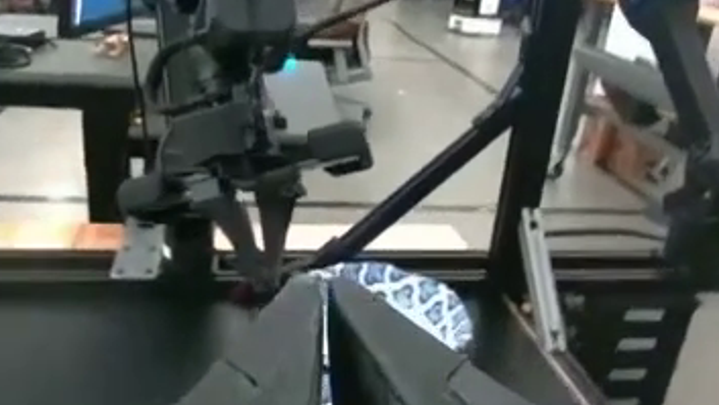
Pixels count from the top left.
> Which of the point at (713,397) and the point at (198,47) is at the greater distance from the camera? Use a full sentence.
Of the pair the point at (713,397) and the point at (198,47), the one farther out is the point at (713,397).
> Which of the point at (353,320) and the point at (341,127) is at the greater distance from the camera? Use a full sentence.
Of the pair the point at (353,320) and the point at (341,127), the one farther out is the point at (341,127).
> Which of the point at (508,184) and the point at (125,47) is at the greater distance from the camera? Use a full sentence.
Of the pair the point at (508,184) and the point at (125,47), the one farther out is the point at (125,47).
